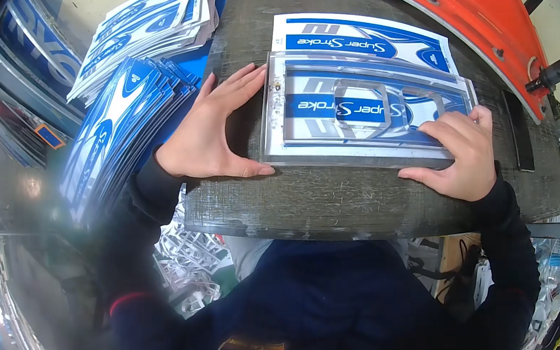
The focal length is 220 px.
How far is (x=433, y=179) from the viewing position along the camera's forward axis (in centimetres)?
20.8

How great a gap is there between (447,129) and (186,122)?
0.934 feet

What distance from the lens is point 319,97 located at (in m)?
0.255

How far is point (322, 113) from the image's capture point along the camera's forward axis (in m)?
0.253

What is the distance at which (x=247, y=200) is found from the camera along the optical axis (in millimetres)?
252

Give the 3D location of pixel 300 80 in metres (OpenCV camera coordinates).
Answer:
(0.025, -0.119, 0.258)

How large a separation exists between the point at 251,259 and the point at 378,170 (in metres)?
0.421

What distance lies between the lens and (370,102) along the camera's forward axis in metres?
0.257

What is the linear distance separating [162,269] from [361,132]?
5.299ft

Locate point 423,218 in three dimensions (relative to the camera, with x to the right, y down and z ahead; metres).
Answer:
(0.180, 0.054, 0.231)

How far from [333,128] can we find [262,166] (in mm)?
93

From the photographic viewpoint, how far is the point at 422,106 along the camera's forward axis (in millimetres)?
249

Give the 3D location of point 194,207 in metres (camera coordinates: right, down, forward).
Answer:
(-0.106, 0.040, 0.254)

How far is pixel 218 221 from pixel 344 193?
150 millimetres

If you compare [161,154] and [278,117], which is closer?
[161,154]

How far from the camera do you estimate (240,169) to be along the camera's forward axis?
0.227 meters

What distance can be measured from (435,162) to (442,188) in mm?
35

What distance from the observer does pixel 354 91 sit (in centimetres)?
26.1

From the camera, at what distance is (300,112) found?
25.4 centimetres
